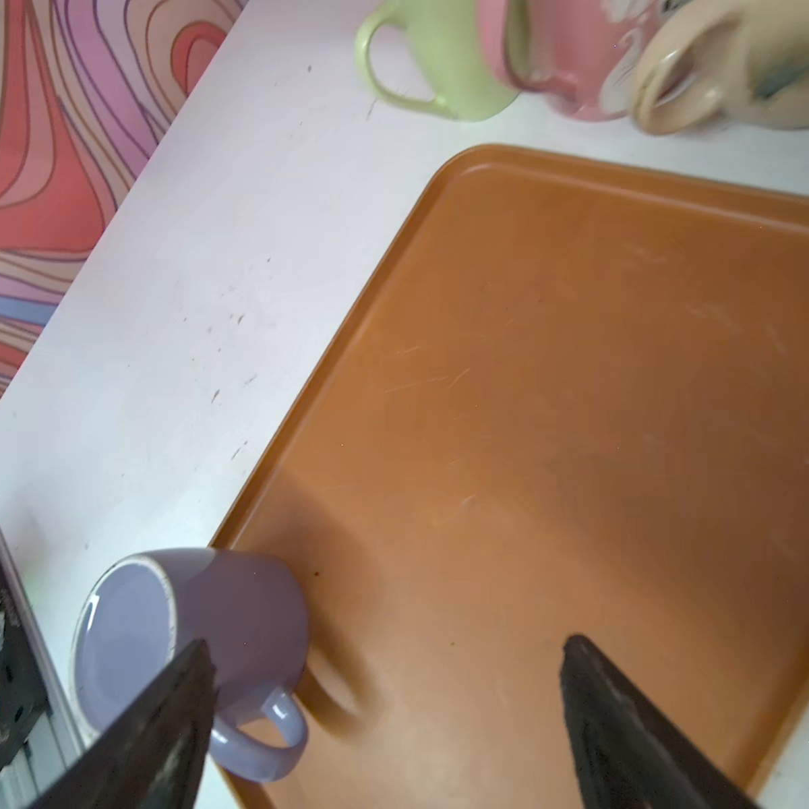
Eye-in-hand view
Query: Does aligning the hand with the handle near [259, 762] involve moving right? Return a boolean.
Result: false
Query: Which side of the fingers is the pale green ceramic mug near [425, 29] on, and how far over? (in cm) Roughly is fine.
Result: That's 3 cm right.
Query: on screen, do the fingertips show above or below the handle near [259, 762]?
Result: The fingertips appear above the handle near [259, 762] in the shot.
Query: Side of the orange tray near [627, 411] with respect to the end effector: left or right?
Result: For the orange tray near [627, 411], it's right.
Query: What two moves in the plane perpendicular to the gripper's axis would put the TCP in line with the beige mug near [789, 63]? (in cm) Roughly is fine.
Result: It's 17 cm right and 12 cm up in the gripper's frame.
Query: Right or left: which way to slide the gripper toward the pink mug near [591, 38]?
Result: Right.
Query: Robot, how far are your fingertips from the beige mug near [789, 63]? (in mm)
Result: 262 mm from the fingertips.
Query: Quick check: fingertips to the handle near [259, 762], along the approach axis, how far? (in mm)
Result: About 48 mm, forward only.
